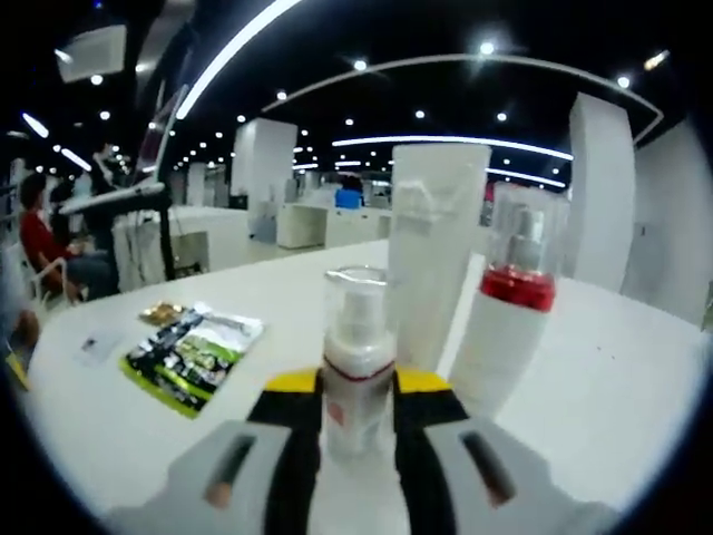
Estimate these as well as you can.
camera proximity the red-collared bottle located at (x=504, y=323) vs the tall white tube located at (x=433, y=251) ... the red-collared bottle
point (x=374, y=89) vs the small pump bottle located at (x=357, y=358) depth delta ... 275.1 centimetres
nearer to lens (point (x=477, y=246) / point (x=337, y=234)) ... point (x=477, y=246)
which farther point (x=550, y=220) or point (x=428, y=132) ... point (x=428, y=132)
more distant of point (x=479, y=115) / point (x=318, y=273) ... point (x=479, y=115)
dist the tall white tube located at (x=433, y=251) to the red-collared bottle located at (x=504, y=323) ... 4.8 centimetres
